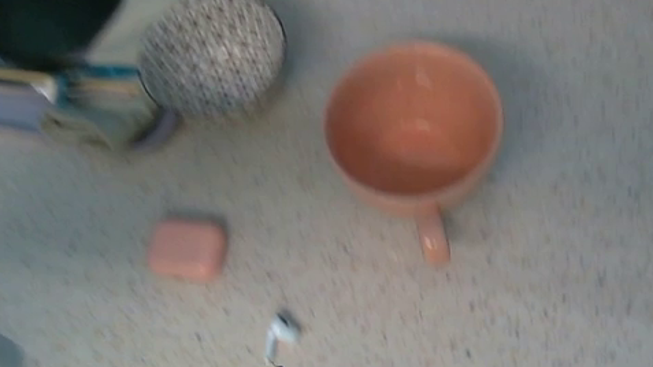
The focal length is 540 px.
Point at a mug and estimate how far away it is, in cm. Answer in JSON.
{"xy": [415, 114], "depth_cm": 41.2}
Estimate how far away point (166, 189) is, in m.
0.44
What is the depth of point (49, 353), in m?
0.40
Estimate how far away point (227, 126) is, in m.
0.46
